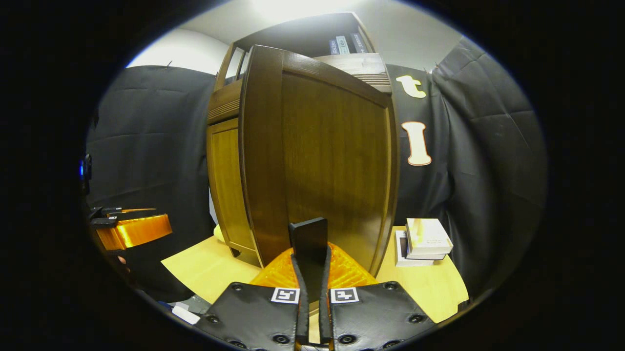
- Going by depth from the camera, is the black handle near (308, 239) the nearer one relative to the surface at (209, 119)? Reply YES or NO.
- YES.
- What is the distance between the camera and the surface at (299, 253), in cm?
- 11.1 centimeters.
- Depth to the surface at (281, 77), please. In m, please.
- 0.119 meters.
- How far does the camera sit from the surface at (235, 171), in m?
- 0.411 meters.
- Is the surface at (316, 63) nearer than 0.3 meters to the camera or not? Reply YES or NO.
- YES.
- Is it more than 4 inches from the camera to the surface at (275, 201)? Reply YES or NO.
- YES.
